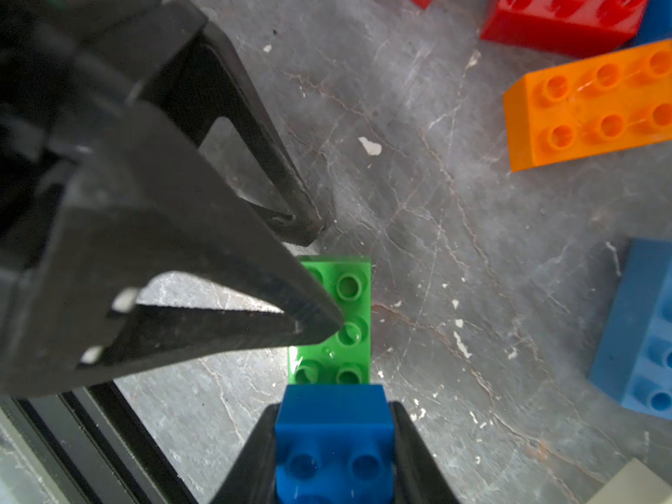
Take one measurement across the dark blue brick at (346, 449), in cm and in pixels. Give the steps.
Real span ~ 3.1 cm
Edge pixels: (276, 449), (393, 449)
Span in pixels = 393 - 276 = 117 px
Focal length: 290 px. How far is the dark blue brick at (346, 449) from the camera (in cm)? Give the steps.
Distance from the camera = focal length * real span / span in pixels = 290 * 3.1 / 117 = 7.7 cm
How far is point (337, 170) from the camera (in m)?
0.139
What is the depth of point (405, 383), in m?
0.146
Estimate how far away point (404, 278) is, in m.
0.140
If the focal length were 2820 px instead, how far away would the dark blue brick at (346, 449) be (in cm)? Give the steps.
Distance from the camera = focal length * real span / span in pixels = 2820 * 3.1 / 117 = 74.7 cm
